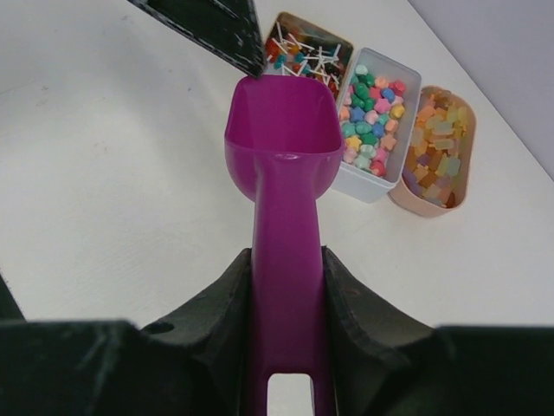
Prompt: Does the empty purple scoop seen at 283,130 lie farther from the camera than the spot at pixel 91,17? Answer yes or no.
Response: no

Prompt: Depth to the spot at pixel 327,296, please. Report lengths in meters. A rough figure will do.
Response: about 0.11 m

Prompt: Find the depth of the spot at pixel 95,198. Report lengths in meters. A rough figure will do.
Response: about 0.42 m

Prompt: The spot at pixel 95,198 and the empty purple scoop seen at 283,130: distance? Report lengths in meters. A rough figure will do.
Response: about 0.29 m

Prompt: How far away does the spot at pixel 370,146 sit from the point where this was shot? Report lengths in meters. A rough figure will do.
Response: about 0.50 m

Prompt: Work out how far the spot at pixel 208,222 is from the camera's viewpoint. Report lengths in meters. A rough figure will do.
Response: about 0.44 m

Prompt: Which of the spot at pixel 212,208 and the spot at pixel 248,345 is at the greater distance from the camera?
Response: the spot at pixel 212,208

